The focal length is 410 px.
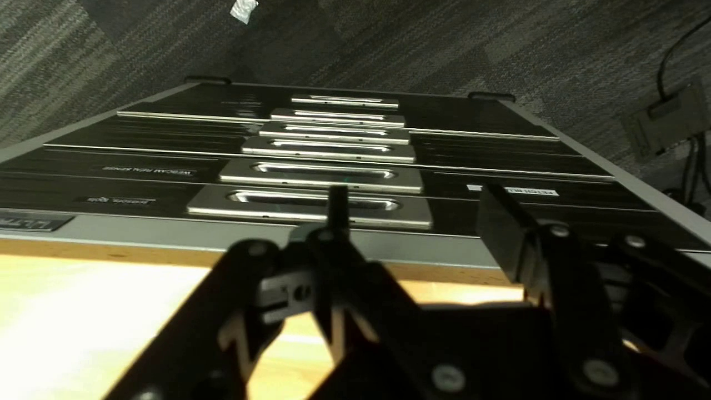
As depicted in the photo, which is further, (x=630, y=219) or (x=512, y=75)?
(x=512, y=75)

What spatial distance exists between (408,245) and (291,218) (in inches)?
3.95

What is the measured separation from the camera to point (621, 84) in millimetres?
1041

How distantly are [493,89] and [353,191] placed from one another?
0.810m

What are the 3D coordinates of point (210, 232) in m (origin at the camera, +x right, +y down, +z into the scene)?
(-0.113, 0.028, 0.307)

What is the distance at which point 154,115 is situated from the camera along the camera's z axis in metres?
0.599

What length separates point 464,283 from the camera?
0.268m

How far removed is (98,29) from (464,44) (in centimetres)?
94.5

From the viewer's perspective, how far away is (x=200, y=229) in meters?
0.309

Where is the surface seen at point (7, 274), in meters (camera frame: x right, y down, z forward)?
(-0.237, 0.053, 0.274)

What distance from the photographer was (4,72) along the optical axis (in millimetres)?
1115

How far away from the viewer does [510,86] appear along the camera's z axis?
3.465ft

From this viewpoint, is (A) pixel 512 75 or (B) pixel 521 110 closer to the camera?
(B) pixel 521 110

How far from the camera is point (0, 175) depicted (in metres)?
0.378

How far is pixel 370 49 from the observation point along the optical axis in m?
1.038

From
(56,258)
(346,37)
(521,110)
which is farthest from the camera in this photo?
(346,37)

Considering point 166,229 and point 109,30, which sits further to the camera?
point 109,30

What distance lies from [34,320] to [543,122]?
0.694 meters

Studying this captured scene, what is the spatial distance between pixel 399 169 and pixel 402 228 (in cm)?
12.5

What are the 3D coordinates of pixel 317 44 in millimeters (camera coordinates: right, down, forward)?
(-107, -387, 1040)

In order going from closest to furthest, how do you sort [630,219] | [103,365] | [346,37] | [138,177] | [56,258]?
[56,258] → [103,365] → [630,219] → [138,177] → [346,37]

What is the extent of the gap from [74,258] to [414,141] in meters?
0.398

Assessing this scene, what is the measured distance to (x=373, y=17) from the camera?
1006mm
